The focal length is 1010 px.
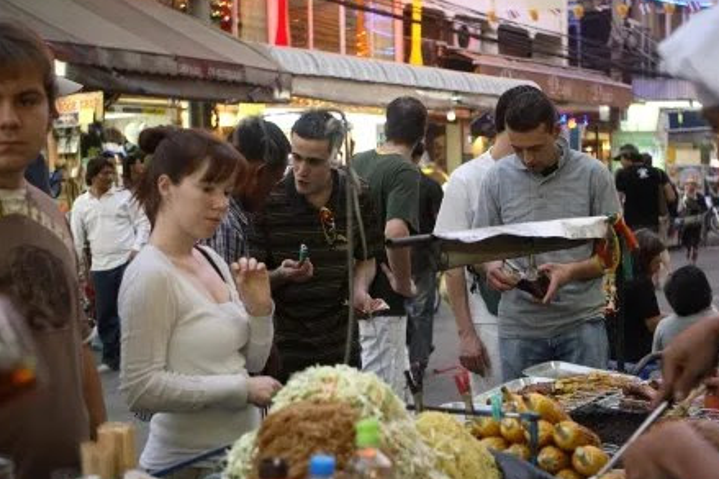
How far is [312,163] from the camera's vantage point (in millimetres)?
5159

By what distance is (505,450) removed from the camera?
11.1 feet

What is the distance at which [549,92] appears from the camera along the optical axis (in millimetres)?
24729

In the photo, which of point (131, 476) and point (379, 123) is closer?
point (131, 476)

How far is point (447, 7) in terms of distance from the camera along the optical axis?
24.1m

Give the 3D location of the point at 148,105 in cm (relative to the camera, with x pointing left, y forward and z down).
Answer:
(323, 1575, -204)

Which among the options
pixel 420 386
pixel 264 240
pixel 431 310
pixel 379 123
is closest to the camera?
pixel 420 386

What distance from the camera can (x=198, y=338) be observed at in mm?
3490

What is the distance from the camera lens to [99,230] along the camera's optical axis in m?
10.6

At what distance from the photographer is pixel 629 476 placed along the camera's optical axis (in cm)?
193

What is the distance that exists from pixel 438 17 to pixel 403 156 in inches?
709

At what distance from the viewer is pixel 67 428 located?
2950 mm

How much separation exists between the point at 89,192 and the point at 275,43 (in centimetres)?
925

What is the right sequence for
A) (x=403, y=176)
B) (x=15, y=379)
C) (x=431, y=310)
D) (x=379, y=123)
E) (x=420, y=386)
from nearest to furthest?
(x=15, y=379)
(x=420, y=386)
(x=431, y=310)
(x=403, y=176)
(x=379, y=123)

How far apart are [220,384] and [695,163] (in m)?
35.5

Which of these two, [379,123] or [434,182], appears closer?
[434,182]

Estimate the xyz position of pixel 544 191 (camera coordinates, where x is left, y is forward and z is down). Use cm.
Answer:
(-97, 525, -25)

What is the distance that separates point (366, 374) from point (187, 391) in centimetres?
77

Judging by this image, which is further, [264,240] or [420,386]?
[264,240]

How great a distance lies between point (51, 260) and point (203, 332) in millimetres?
681

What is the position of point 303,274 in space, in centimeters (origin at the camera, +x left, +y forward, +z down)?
(27, 495, 17)

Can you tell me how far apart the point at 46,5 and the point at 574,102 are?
1604 cm

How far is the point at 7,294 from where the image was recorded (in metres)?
2.83
